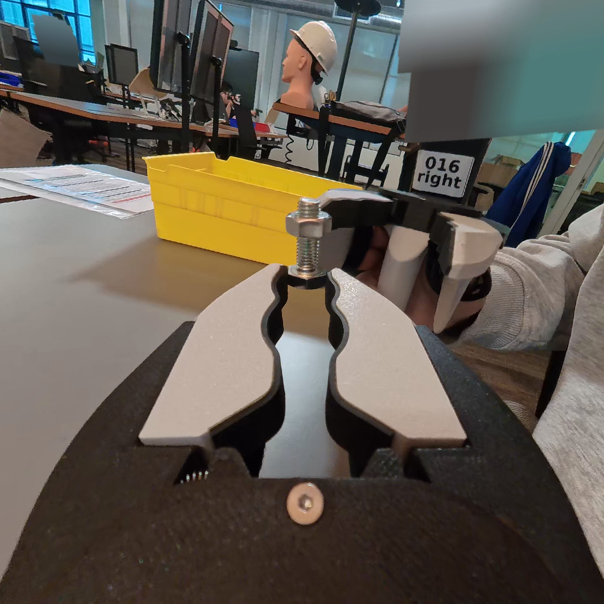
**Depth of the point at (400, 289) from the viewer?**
8.3 inches

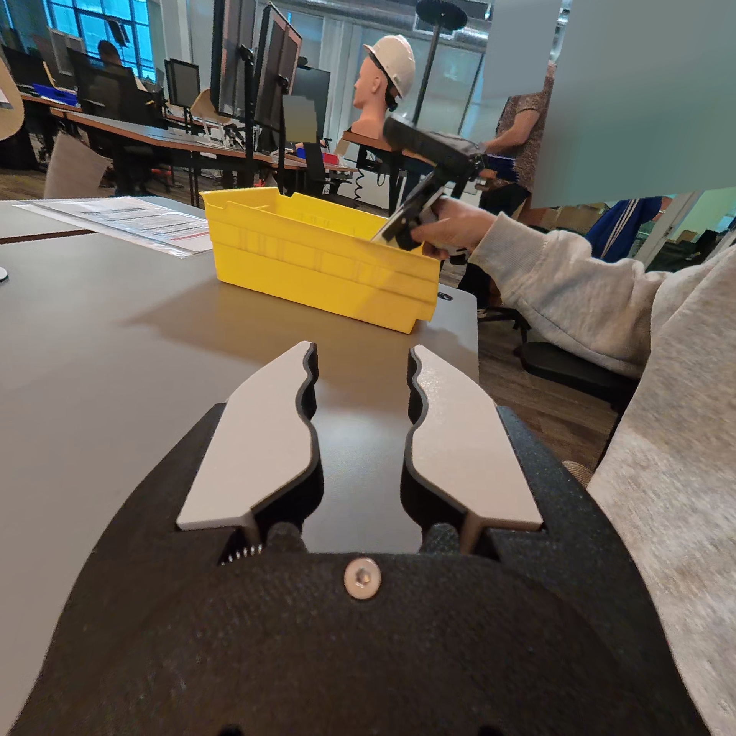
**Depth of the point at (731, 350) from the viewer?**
7.6 inches

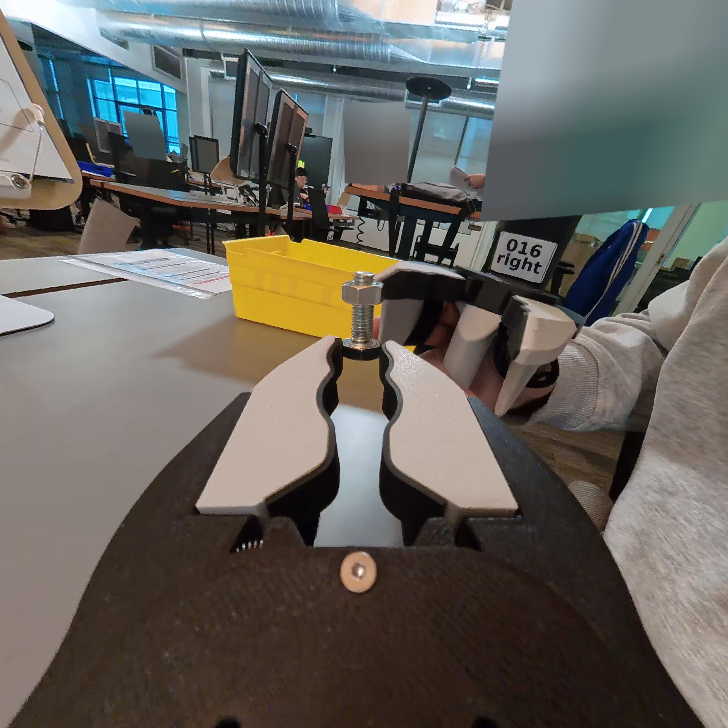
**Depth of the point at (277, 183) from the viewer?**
52.4 inches

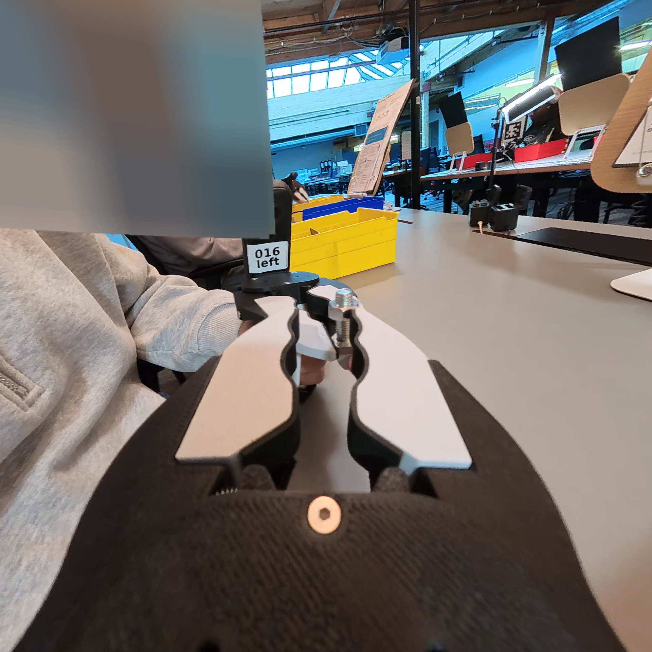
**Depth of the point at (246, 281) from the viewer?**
10.1 inches

